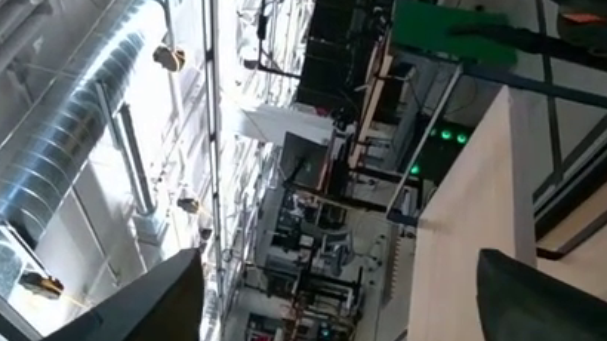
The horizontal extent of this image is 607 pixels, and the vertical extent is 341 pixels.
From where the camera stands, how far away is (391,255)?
9.669 ft

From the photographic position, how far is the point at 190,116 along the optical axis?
3.890 meters

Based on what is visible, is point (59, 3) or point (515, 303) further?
point (59, 3)

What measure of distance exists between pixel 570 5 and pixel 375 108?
49.48 inches

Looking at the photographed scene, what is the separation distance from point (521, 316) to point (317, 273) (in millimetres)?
3369

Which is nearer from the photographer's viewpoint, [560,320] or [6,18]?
[560,320]

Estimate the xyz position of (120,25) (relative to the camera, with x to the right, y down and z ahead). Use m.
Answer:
(-1.185, -0.934, 3.158)

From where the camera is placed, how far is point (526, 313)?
8.0cm

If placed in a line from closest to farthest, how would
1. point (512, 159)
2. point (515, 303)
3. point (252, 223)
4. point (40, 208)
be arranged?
point (515, 303) < point (512, 159) < point (40, 208) < point (252, 223)

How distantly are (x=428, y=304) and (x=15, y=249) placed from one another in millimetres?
2816

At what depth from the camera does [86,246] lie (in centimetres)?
351.1

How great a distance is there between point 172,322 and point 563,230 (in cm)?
51.1

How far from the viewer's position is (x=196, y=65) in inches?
152.29

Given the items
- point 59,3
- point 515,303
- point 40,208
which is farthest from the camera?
point 59,3

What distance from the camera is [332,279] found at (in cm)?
327.9

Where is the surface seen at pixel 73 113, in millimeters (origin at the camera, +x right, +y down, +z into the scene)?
(-1365, -336, 2866)

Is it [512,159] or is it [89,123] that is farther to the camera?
[89,123]

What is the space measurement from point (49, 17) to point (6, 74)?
43.6 centimetres

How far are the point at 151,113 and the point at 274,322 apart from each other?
187.4 centimetres

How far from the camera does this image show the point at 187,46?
3.819 metres

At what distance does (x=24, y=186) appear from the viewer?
103.87 inches

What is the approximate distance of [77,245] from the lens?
3432mm

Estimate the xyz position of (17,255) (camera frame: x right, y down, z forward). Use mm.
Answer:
(-1595, 475, 2650)
